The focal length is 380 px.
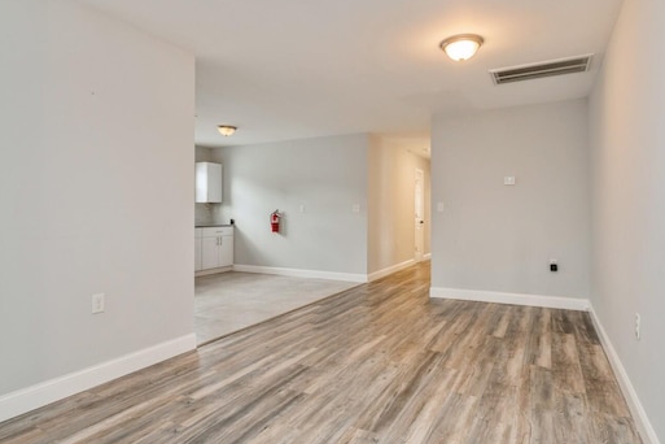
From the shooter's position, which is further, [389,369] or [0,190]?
[389,369]

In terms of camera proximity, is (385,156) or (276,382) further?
(385,156)

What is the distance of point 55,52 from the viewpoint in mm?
2358

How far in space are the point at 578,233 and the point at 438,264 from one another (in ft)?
5.44

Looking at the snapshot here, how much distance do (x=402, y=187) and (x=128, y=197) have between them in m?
5.38

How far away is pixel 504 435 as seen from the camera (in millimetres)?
1839

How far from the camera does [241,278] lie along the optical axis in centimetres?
654

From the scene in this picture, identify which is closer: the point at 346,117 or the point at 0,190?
the point at 0,190

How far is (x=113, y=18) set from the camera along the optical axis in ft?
8.62

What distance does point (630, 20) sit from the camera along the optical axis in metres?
2.01

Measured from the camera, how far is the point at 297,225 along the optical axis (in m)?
6.69

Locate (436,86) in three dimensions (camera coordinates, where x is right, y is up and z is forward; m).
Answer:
(1.08, 1.40, 3.81)

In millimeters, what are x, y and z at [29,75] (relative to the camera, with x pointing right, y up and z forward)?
(-1700, 825, 2255)

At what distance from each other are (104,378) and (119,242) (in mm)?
883

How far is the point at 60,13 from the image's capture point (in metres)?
2.38

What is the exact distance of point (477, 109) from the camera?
181 inches

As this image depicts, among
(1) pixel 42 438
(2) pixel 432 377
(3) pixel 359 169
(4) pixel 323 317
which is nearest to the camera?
(1) pixel 42 438

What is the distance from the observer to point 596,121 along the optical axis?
3351 millimetres

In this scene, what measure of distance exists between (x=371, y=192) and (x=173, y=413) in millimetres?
4505

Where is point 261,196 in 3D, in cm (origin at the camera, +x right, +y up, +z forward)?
(-129, 47, 708)

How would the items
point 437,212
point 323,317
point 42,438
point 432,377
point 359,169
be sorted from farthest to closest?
point 359,169 > point 437,212 > point 323,317 > point 432,377 > point 42,438

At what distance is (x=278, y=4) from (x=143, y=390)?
2.56m

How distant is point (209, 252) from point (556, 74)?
5877 millimetres
